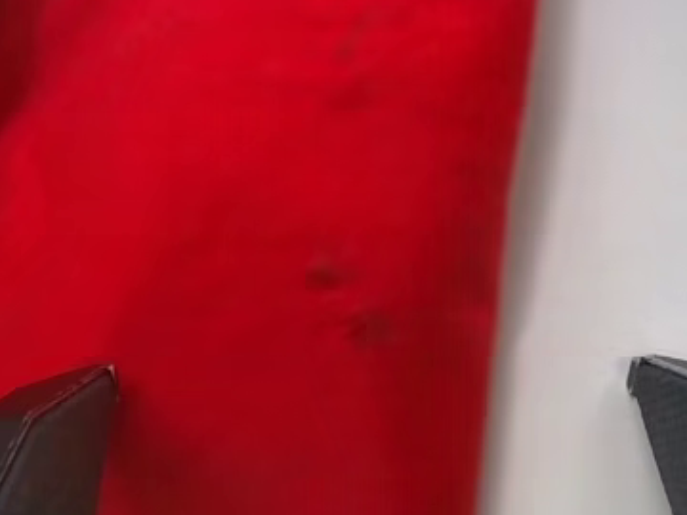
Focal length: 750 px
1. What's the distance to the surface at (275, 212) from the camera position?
9.7cm.
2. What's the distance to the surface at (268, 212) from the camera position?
9.8cm.
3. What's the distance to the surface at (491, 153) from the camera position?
10.1cm.
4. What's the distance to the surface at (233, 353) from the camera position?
9.4cm.
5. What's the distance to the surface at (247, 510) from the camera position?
9.0cm.
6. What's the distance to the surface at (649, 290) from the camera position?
10.3cm.
